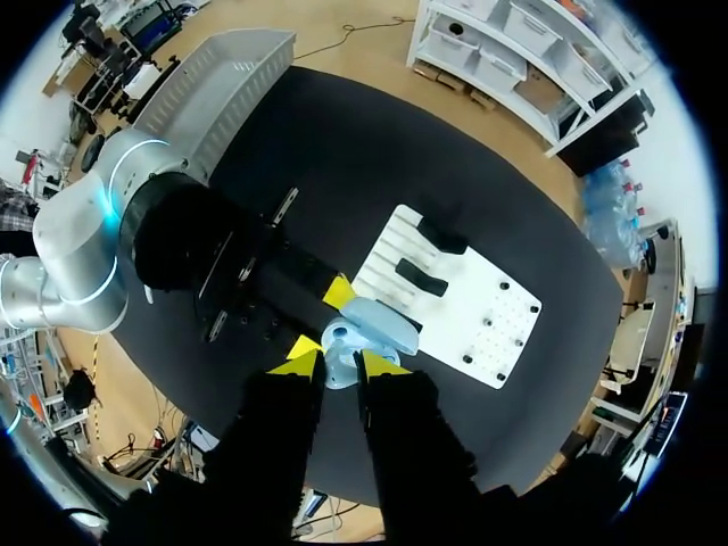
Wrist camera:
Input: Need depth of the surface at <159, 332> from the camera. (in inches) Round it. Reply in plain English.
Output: From the viewpoint of this photo, the surface at <159, 332> is 12 inches away.
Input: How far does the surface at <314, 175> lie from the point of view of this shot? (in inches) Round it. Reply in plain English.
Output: The distance from the camera to the surface at <314, 175> is 13 inches.
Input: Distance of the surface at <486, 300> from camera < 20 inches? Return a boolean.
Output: True
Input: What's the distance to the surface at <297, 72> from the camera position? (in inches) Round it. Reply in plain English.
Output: Along the camera's viewing axis, the surface at <297, 72> is 14 inches out.
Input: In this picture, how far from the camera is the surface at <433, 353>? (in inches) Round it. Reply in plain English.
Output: From where the picture was taken, the surface at <433, 353> is about 12 inches away.
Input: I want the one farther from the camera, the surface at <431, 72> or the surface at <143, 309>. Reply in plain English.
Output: Of the pair the surface at <431, 72> and the surface at <143, 309>, the one farther out is the surface at <431, 72>.
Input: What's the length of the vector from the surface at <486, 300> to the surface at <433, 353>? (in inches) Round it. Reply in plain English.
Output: The surface at <433, 353> lies at a distance from the surface at <486, 300> of about 4 inches.
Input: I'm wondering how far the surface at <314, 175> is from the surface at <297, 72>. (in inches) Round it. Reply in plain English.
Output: The distance separating the surface at <297, 72> and the surface at <314, 175> is roughly 10 inches.
